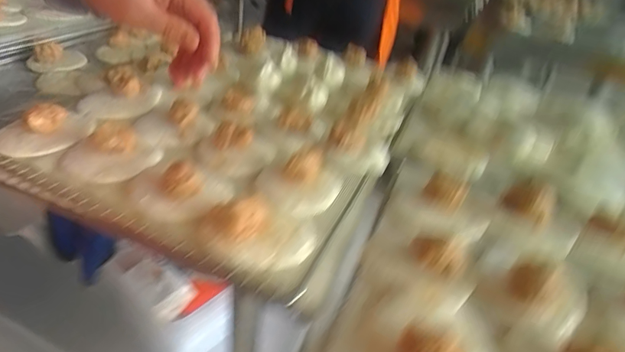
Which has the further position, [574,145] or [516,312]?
[574,145]

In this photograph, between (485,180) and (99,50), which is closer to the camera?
(485,180)

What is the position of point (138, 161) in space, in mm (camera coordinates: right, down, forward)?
(-187, -15, 451)

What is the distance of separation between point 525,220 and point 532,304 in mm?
125

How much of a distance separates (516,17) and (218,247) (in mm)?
2177

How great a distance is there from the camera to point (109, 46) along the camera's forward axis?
796mm

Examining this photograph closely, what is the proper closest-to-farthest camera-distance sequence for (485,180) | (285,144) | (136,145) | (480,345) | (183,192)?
(480,345), (183,192), (136,145), (285,144), (485,180)

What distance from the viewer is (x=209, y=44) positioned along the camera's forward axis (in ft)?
1.216

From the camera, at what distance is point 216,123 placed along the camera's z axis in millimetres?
561

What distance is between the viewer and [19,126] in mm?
473

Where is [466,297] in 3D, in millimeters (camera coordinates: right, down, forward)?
(124, 98, 360)

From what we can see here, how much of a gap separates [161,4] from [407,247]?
0.313 meters

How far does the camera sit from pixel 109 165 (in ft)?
1.419

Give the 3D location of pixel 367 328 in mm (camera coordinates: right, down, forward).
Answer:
(43, 119, 342)

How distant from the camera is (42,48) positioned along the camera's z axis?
692mm

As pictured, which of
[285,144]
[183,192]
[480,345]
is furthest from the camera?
[285,144]

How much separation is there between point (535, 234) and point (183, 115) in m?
0.425

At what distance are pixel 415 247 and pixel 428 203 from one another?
80 millimetres

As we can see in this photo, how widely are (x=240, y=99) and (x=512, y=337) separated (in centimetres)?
42.4

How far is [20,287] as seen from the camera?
36.49 inches

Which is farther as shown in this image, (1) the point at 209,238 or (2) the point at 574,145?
(2) the point at 574,145

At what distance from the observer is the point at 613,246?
0.454 meters

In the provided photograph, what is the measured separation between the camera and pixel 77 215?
15.73 inches
